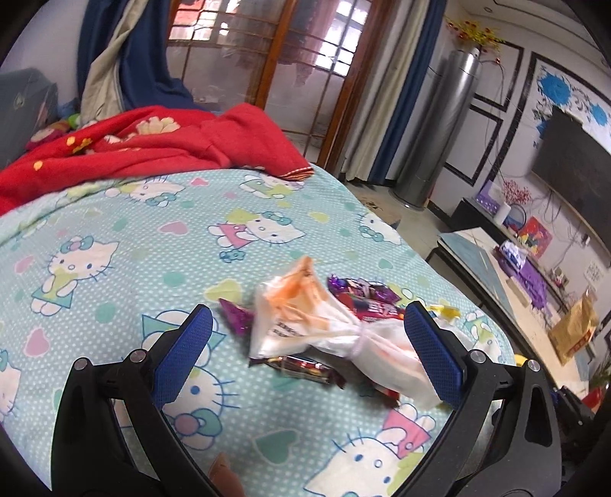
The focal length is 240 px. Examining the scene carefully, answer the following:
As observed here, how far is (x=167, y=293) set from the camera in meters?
0.183

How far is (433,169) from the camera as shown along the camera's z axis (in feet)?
6.566

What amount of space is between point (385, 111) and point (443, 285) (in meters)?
1.838

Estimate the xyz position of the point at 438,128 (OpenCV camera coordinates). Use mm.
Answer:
(1259, -1086, 1771)

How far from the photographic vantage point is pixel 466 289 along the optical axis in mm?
724

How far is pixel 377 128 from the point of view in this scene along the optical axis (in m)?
1.761

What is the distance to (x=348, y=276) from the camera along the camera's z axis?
28.2 centimetres

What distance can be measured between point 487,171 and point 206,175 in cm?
246.5

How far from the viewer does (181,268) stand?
0.697 ft

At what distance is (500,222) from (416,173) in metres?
0.964

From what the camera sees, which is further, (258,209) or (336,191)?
(336,191)

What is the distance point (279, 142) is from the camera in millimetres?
404

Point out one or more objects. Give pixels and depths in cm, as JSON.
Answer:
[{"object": "Hello Kitty bed cover", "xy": [115, 245], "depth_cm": 20.2}, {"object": "dark red wrapper", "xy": [306, 367], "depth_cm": 16.0}, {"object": "red blanket", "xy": [153, 145], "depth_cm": 31.6}, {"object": "knotted white plastic bag", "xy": [306, 325], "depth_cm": 15.3}]

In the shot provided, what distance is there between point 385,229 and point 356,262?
0.419ft

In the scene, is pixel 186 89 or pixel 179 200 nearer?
pixel 179 200

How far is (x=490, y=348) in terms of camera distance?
0.742ft

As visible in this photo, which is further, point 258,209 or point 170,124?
point 170,124

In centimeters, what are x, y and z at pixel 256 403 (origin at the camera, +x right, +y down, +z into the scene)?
(-3.5, 11.4, 13.8)
